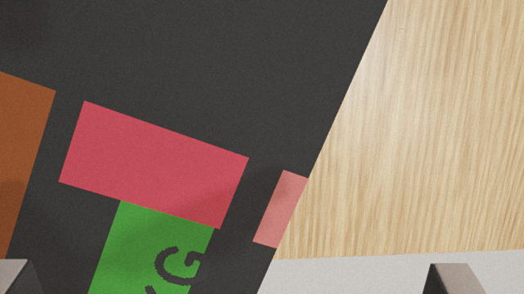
> Is the gripper lined up with the spot at pixel 73,195 to within 50 mm? (Y/N)
N.
> Measure the sideways offset of the spot at pixel 58,273 from the jaws.
83 mm to the left.
> How long is a straight line from the fingertips to the spot at pixel 234,161?
76 mm.
